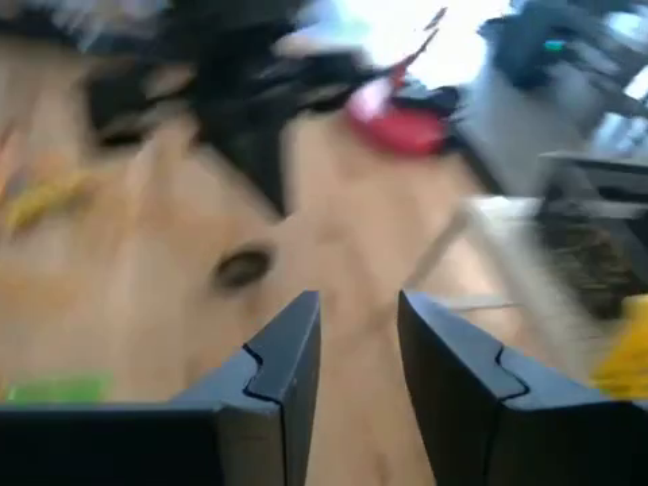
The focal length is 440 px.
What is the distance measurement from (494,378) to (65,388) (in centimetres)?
29.7

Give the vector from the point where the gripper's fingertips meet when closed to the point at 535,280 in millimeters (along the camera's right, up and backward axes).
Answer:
(123, -6, -167)

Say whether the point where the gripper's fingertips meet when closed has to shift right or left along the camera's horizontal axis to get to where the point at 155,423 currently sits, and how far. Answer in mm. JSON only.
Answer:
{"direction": "left", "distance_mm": 24}

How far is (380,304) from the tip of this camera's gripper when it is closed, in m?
0.303

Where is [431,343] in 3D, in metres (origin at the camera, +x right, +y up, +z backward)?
(0.021, -0.019, -0.084)

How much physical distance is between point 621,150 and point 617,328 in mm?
3284

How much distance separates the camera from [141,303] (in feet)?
1.109

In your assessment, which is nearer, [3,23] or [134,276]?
[134,276]

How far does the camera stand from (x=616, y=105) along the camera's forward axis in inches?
122.80

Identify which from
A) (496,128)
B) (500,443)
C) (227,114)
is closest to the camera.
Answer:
(500,443)

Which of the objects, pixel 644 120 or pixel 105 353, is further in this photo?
pixel 644 120

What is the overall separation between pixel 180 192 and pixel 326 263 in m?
0.158

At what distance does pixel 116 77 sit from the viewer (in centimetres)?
23.0

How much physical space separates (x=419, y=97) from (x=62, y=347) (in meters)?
0.521

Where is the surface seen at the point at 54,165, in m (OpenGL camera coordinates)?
(-0.247, 0.071, -0.401)

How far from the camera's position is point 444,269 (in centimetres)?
46.3

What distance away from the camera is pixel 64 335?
1.001 ft

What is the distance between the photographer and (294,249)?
0.421m

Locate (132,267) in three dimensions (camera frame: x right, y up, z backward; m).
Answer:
(-0.155, -0.020, -0.357)

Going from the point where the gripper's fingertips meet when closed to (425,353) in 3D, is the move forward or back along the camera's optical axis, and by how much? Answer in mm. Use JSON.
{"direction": "back", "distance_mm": 22}

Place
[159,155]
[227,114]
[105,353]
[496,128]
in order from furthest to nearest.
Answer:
[496,128]
[159,155]
[105,353]
[227,114]

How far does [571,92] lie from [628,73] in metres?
0.366

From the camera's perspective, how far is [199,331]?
337 mm

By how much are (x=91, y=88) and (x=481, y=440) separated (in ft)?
0.785

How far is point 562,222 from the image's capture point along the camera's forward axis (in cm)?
27.8

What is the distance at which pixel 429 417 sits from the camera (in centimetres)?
8.6
